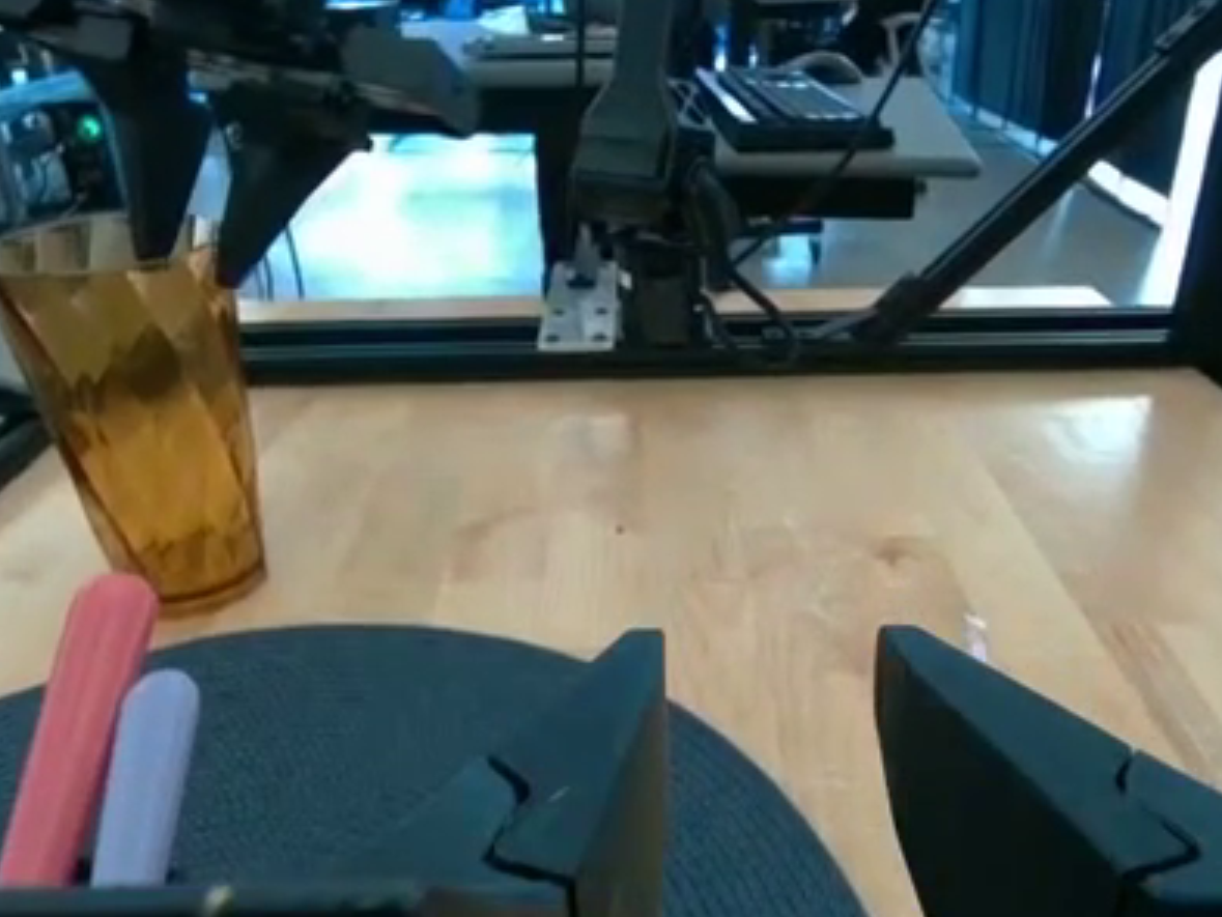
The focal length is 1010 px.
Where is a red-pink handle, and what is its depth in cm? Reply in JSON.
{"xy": [113, 613], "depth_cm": 23.9}
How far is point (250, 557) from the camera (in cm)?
45.3
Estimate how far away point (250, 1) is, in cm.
34.8
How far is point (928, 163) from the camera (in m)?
0.96
